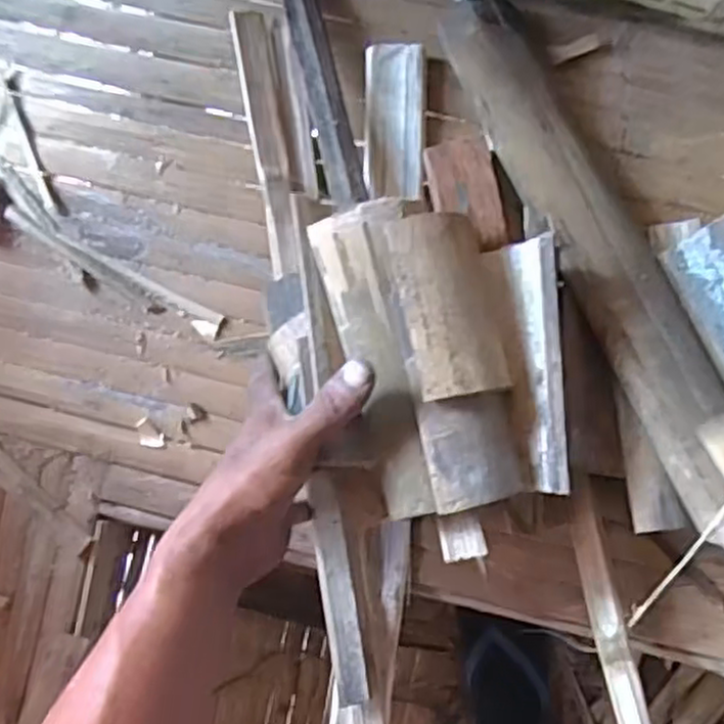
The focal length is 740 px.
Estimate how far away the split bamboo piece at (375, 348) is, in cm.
42.1
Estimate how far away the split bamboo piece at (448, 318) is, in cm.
42.0
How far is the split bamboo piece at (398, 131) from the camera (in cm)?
51.8
